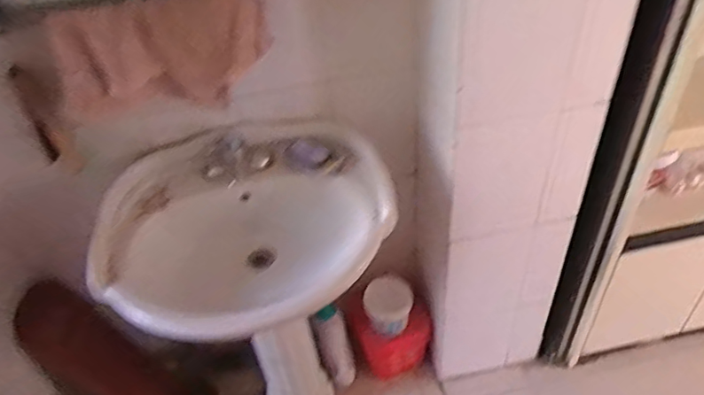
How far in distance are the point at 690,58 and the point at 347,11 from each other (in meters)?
0.613

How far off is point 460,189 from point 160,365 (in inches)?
38.18

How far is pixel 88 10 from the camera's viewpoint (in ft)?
2.731

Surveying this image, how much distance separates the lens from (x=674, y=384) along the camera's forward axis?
1.390 meters

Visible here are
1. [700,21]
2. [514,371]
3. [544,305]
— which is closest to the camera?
[700,21]

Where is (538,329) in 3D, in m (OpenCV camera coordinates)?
(0.500, 0.355, 1.394)

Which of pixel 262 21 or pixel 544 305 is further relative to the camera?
pixel 544 305

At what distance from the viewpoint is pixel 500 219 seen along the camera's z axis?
1.125 meters

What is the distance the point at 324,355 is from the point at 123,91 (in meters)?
0.866

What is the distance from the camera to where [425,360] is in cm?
147.3

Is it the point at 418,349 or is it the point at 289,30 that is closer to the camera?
the point at 289,30

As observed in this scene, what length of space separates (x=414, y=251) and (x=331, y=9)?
25.17 inches

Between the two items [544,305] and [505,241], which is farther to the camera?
[544,305]

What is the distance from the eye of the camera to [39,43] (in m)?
0.865

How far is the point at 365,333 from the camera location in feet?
4.619

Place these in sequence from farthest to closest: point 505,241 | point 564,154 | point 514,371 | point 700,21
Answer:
point 514,371 → point 505,241 → point 564,154 → point 700,21

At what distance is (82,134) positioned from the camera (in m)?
1.064

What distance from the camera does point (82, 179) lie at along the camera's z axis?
3.867ft

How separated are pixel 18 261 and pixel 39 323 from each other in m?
0.177

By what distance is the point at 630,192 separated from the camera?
42.63 inches

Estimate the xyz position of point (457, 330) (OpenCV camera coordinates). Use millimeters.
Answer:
(279, 355, 1383)

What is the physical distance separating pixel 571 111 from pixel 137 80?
0.786m

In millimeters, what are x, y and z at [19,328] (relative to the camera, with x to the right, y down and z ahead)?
(-789, 310, 1232)
